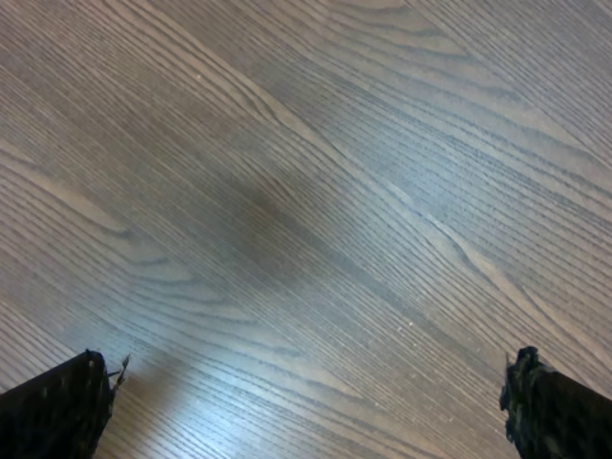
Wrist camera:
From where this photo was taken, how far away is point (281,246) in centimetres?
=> 35.4 centimetres
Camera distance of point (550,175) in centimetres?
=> 34.3 centimetres
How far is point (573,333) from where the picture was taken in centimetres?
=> 35.8 centimetres
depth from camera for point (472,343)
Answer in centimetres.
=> 36.0 centimetres
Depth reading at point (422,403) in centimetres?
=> 36.8 centimetres
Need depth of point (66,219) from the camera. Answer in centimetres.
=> 35.5 centimetres
